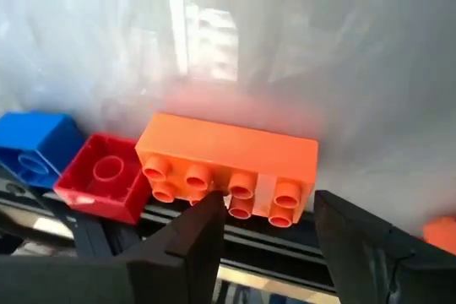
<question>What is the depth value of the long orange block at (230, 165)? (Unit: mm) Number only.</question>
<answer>90</answer>
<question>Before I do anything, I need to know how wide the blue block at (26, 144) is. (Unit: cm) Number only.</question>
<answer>4</answer>
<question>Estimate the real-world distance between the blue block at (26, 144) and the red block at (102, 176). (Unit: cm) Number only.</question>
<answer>3</answer>
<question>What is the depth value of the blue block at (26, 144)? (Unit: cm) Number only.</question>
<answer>10</answer>
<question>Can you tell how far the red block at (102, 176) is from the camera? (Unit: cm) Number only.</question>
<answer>11</answer>
